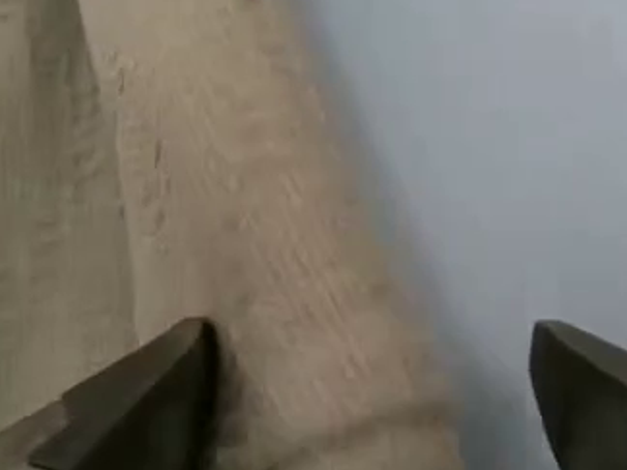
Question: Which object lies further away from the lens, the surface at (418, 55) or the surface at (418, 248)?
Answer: surface at (418, 55)

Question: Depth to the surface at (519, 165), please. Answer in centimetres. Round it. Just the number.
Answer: 13

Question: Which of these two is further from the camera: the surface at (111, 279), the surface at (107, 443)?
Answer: surface at (111, 279)

